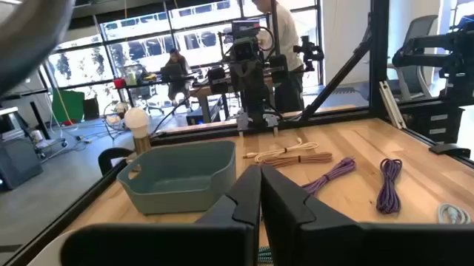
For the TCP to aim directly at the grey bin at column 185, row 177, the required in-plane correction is 12.9 centimeters to the left and 21.5 centimeters down.
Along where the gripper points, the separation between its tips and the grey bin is 37.3 centimeters.
